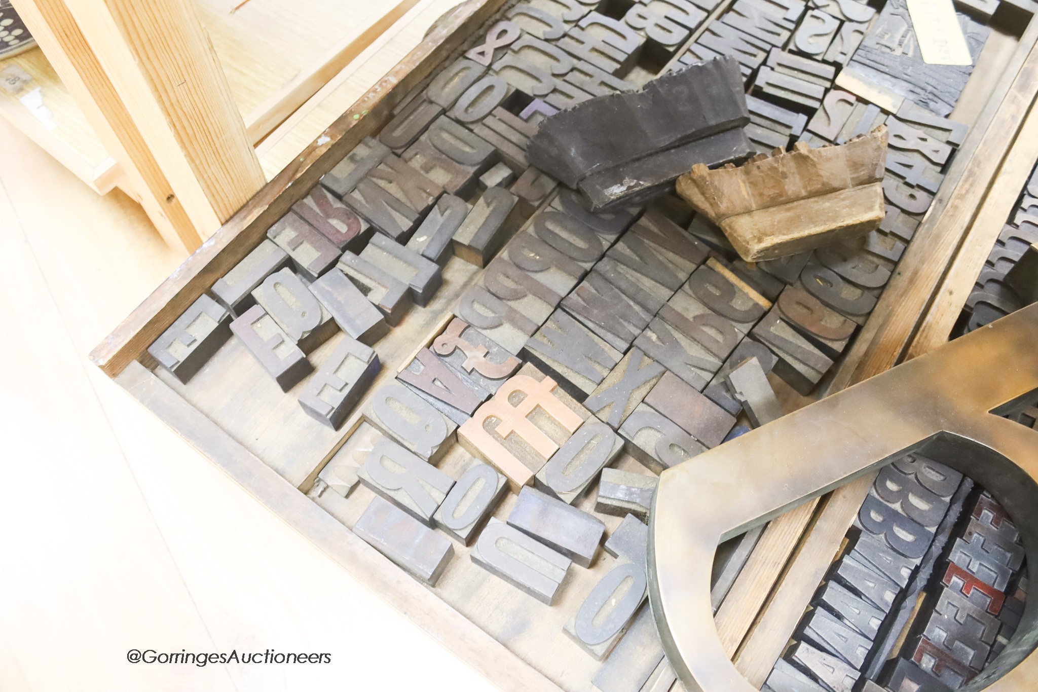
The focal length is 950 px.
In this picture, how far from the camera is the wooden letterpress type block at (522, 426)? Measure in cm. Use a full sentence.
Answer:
The range from the camera to the wooden letterpress type block at (522, 426) is 44.0 centimeters.
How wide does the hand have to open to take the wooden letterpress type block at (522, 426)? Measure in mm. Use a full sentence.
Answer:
A gripper closing on the wooden letterpress type block at (522, 426) needs an opening of about 50 millimeters.
